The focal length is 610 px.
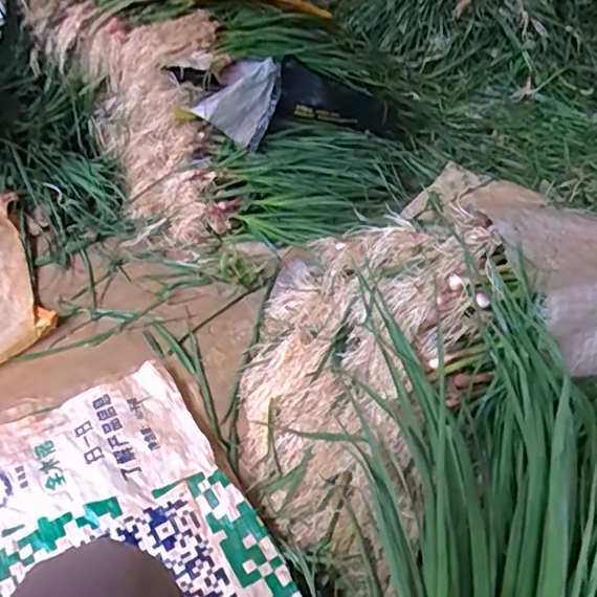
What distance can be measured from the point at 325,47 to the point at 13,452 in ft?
3.26

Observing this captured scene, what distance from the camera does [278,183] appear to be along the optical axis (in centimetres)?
127.3

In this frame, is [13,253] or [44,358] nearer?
[44,358]

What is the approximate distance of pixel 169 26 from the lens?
1206mm

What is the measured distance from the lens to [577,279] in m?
0.55

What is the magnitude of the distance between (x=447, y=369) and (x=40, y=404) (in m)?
0.74

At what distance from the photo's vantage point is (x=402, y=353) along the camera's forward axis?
21.99 inches

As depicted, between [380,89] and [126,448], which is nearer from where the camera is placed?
[126,448]

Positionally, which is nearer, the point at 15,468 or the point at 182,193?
the point at 15,468

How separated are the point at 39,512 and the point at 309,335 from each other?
0.46m

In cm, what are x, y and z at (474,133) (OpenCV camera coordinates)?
(47.0, -43.9, 163.4)

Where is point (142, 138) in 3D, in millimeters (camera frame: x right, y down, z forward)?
(-324, -333, 1279)

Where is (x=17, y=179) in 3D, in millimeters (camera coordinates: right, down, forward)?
(-599, -253, 1307)

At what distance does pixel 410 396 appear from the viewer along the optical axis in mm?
553

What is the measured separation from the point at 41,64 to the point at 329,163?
0.64 metres

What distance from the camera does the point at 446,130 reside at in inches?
64.69

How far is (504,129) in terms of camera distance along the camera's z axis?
1.64 m

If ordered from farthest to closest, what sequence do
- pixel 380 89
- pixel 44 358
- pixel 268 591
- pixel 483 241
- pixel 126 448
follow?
1. pixel 380 89
2. pixel 44 358
3. pixel 126 448
4. pixel 268 591
5. pixel 483 241

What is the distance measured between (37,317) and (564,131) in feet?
4.34

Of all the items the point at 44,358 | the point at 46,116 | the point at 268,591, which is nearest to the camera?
the point at 268,591

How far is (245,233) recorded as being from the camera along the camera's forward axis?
50.22 inches

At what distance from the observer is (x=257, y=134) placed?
50.01 inches

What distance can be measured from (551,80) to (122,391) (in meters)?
1.53
